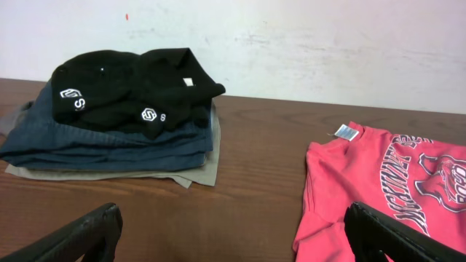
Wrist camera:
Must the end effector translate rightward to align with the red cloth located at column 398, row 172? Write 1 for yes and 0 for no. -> 1
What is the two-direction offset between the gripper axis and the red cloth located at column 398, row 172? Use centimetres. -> right by 27.9cm and down by 16.5cm
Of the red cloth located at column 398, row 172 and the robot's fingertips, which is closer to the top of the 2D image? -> the red cloth located at column 398, row 172
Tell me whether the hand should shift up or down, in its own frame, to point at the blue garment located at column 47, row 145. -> down
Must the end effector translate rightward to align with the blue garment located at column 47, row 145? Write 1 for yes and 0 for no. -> 0
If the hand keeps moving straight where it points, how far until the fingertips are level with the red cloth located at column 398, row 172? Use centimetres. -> 25.7cm
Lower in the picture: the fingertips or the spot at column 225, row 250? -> the spot at column 225, row 250
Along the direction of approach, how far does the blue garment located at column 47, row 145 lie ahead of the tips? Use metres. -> 0.175m
